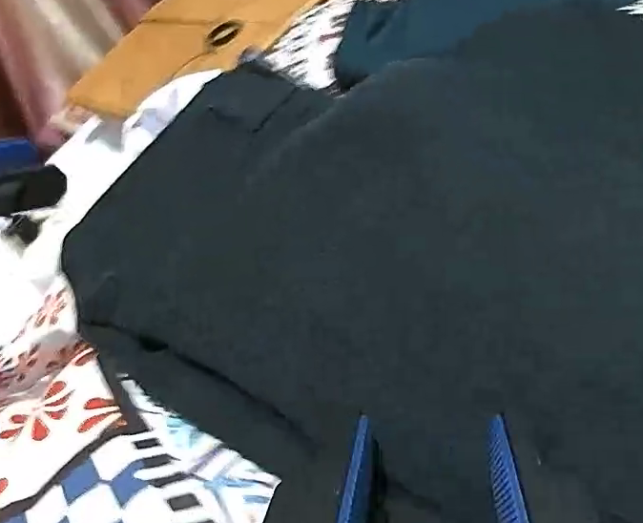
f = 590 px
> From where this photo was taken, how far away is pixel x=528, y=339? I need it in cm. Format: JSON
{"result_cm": 13.9}
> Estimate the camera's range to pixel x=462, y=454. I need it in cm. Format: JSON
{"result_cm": 12.3}
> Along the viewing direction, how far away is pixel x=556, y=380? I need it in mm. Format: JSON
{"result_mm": 129}
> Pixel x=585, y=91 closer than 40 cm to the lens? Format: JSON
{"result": true}
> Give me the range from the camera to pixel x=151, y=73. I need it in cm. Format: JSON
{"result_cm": 65.3}
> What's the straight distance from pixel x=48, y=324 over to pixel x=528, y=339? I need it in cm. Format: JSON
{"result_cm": 34.5}
